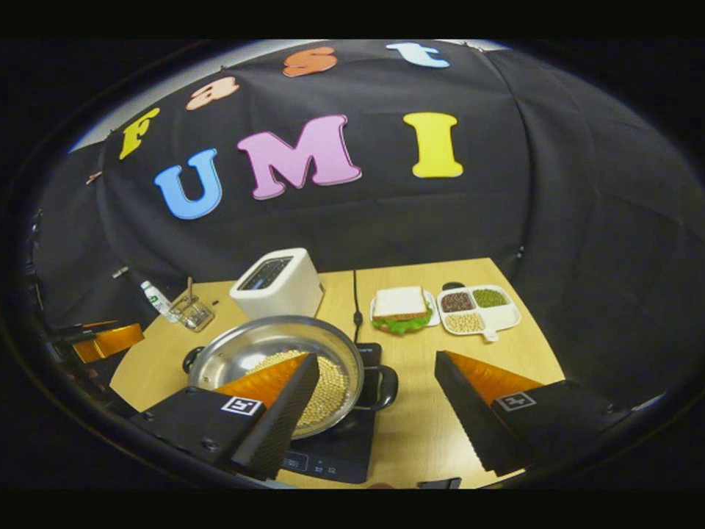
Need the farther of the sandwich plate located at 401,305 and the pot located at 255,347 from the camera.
the sandwich plate
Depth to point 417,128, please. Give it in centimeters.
51.0 centimeters
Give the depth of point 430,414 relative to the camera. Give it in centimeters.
21.5 centimeters
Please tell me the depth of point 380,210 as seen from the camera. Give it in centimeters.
68.0 centimeters
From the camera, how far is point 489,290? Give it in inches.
15.9 inches
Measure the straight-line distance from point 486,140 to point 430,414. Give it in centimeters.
81.8 centimeters
